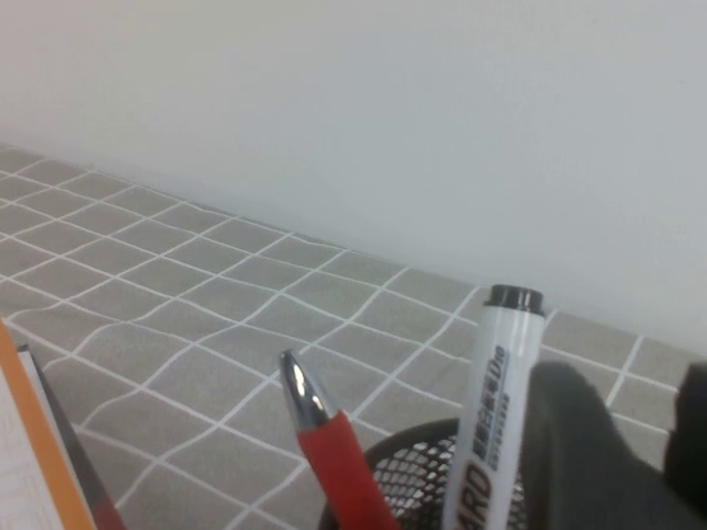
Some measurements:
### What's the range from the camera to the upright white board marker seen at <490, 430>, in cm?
18.0 cm

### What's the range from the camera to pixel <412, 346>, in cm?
42.2 cm

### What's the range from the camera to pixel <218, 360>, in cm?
39.4 cm

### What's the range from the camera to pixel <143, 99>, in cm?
58.0 cm

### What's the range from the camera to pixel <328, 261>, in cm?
50.8 cm

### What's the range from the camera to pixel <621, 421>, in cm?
38.2 cm

